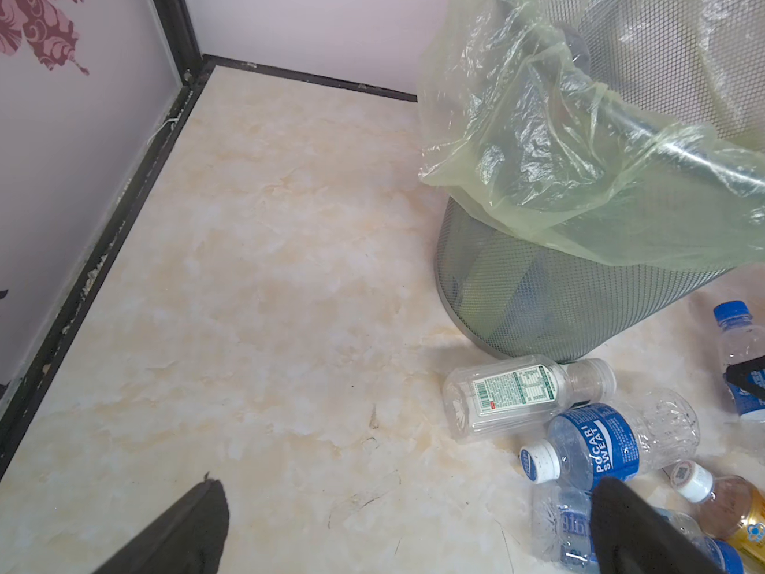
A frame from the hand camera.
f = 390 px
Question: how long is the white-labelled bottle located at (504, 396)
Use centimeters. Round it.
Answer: It's 17 centimeters long.

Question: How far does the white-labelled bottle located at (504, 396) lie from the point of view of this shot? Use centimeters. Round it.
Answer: Somewhere near 33 centimeters.

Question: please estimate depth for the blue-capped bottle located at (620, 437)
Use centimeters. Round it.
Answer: About 33 centimeters.

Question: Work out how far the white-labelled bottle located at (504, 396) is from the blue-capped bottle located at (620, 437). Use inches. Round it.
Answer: Just about 4 inches.

